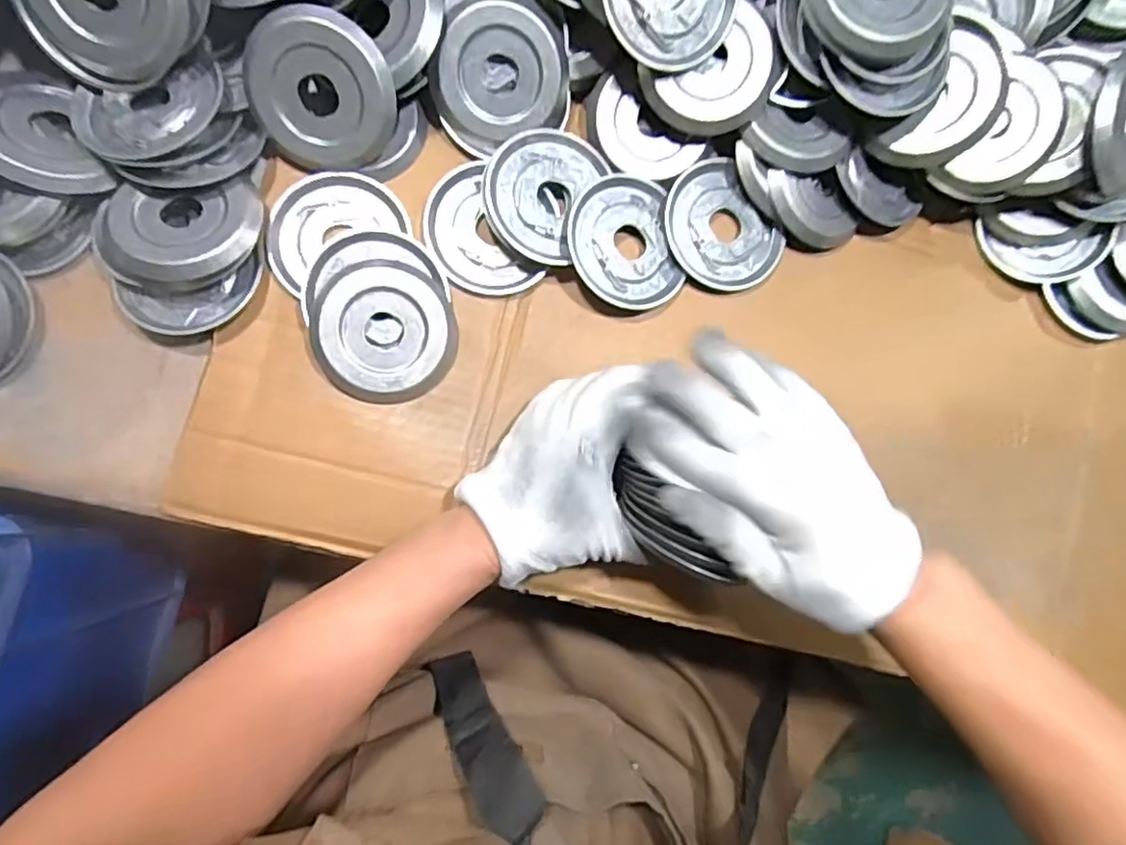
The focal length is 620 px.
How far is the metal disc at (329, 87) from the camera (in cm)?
36.7
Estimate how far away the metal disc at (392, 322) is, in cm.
38.3
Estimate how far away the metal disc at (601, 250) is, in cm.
40.0
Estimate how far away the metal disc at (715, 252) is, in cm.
41.3
